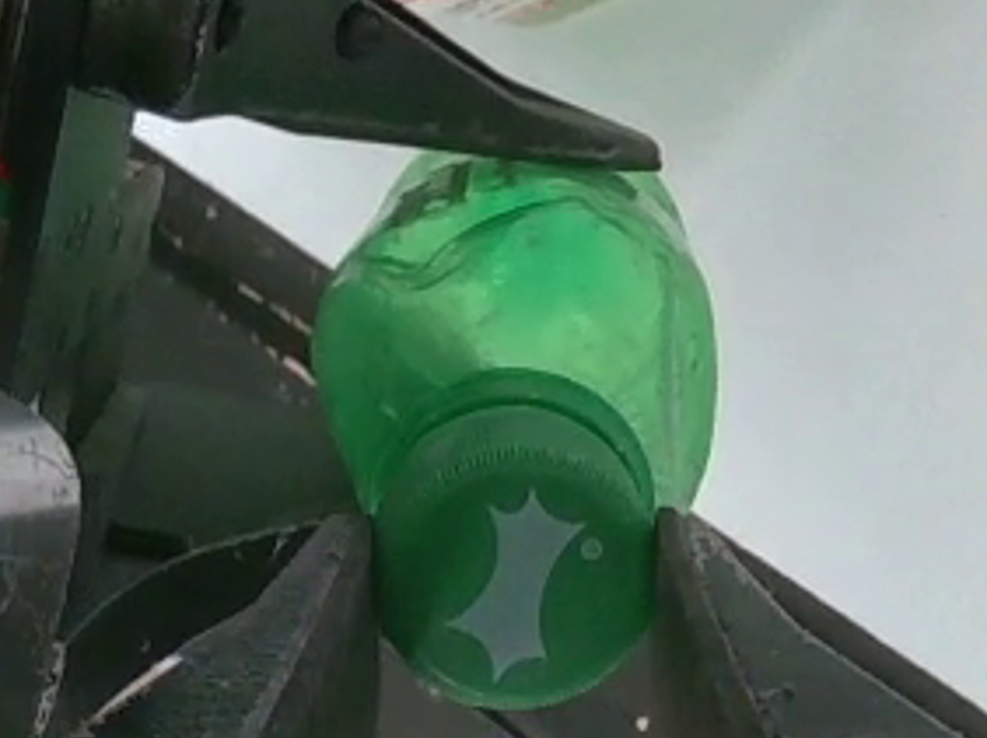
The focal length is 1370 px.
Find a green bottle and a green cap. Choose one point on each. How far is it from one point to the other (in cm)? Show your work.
Green bottle: pixel (519, 330), depth ≈ 17.7 cm
Green cap: pixel (509, 519), depth ≈ 14.1 cm
Offset in the image plane ≈ 2.1 cm
Depth offset = 17.7 − 14.1 = 3.6 cm
Straight-line distance = √(offset in the image plane² + depth offset²) = √(2.1² + 3.6²) = 4.2 cm
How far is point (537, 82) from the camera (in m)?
0.395
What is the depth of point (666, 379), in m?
0.184
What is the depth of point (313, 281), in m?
0.439
